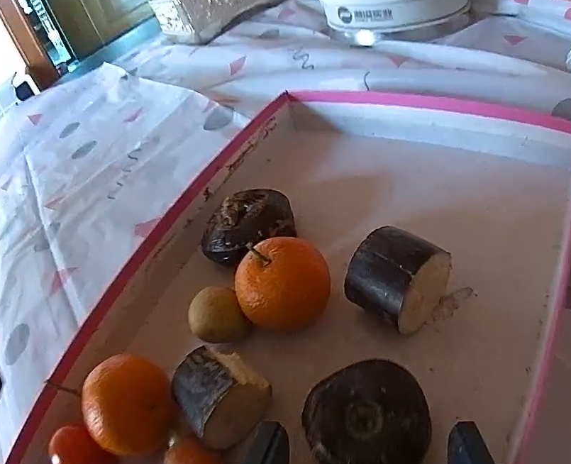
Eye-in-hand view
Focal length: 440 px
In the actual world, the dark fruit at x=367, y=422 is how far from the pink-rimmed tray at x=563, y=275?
Approximately 3.4 in.
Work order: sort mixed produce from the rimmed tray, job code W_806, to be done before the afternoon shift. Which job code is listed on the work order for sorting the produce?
The job code listed is W_806.
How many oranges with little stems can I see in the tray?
Two
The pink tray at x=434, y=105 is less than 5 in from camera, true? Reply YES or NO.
NO
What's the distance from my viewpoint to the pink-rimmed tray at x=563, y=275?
It's roughly 5.1 in from the lens.
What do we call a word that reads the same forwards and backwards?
A word that reads the same in both directions is called a palindrome.
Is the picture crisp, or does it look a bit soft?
A bit soft
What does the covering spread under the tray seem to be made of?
It looks like a thin, wrinkled plastic or fabric sheet.
